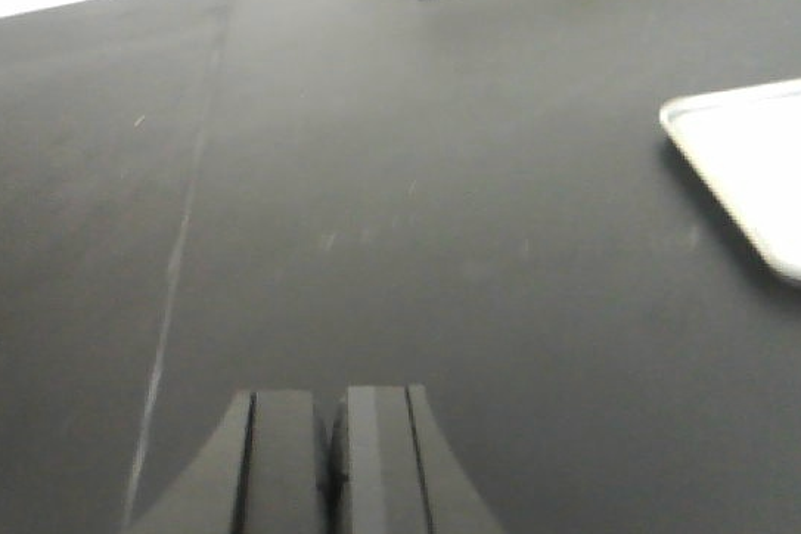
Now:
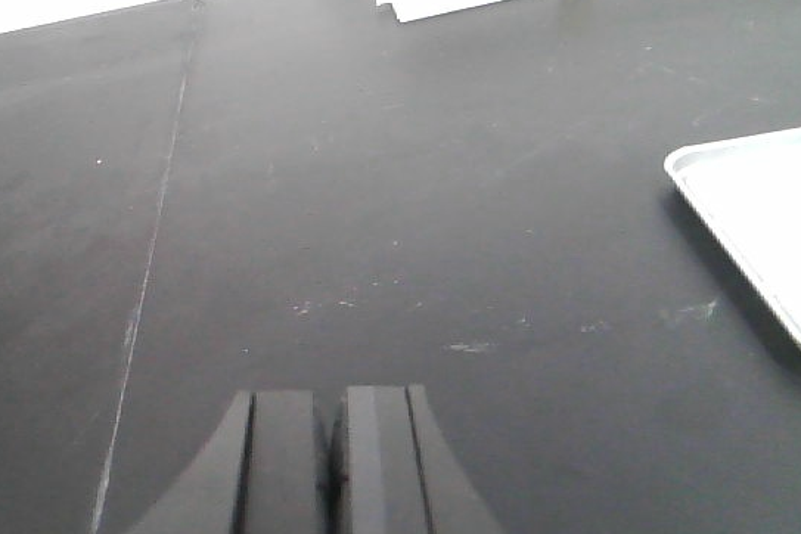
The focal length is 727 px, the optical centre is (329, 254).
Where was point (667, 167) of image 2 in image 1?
[662, 118]
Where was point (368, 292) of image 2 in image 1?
[386, 228]
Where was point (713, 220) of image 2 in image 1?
[700, 163]
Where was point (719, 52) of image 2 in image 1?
[719, 21]
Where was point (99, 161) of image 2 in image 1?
[139, 120]
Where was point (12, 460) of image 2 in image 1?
[73, 363]
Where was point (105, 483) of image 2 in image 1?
[155, 379]
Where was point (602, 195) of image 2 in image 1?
[602, 145]
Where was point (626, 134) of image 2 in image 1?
[627, 93]
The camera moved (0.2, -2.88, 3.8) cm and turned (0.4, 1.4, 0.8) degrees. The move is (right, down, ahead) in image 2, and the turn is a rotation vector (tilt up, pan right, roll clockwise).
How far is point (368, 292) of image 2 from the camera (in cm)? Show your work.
In image 1: (386, 228)
Lens distortion: small
Without the rotation = (386, 228) rotated by (-0.4, -1.4, -0.8) degrees = (368, 232)
Disparity in y = 232 - 292 = -60 px
Pixels from centre = 232 - 254 = -22 px
Depth = (focal length * move down - pixels from centre * move ahead) / disparity = (727 * (-2.88) - (-22) * 3.8) / (-60) = (-2093.76 - (-83.6)) / (-60) = -2010.16 / (-60) = 33.5 cm
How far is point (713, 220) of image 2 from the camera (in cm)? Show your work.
In image 1: (700, 163)
Lens distortion: small
Without the rotation = (700, 163) rotated by (-0.4, -1.4, -0.8) degrees = (676, 164)
Disparity in y = 164 - 220 = -56 px
Pixels from centre = 164 - 254 = -90 px
Depth = (focal length * move down - pixels from centre * move ahead) / disparity = (727 * (-2.88) - (-90) * 3.8) / (-56) = (-2093.76 - (-342)) / (-56) = -1751.76 / (-56) = 31.3 cm
